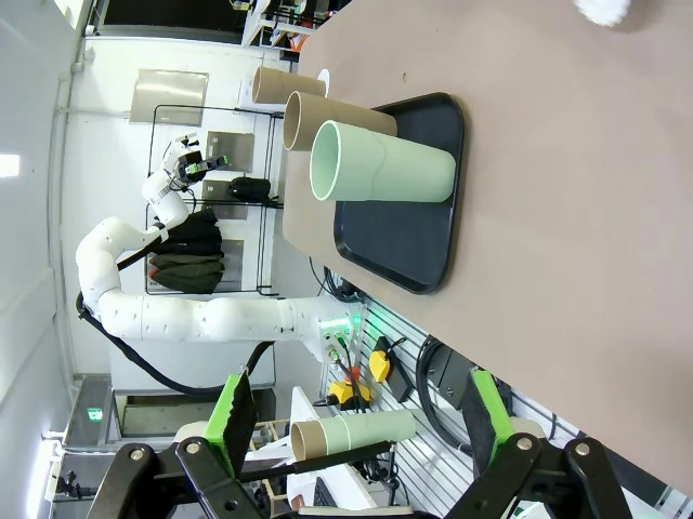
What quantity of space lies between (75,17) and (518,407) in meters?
4.794

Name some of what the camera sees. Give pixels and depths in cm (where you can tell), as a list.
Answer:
- mint green cup (382,162): 39.5 cm
- black tray (416,234): 53.1 cm
- darker brown cup (317,116)

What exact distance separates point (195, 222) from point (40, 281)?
1.776 m

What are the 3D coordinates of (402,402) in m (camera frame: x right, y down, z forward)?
(0.117, 0.283, 0.812)

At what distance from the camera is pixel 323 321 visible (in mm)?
990

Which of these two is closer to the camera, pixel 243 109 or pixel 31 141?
pixel 31 141

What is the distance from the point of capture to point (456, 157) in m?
0.450

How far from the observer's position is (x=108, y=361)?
4245 millimetres

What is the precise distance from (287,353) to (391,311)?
342.7cm

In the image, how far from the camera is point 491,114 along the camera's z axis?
39.4 cm

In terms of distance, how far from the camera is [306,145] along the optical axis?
53.9 centimetres

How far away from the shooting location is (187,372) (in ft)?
14.102

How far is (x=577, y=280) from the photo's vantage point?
30.6 cm

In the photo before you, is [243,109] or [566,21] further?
[243,109]

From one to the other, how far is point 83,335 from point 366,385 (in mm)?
4533

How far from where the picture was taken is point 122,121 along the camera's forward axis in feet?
11.579

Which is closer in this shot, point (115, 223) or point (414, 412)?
point (414, 412)

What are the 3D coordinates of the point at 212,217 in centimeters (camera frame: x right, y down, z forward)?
(-143.5, -57.6, 397.6)
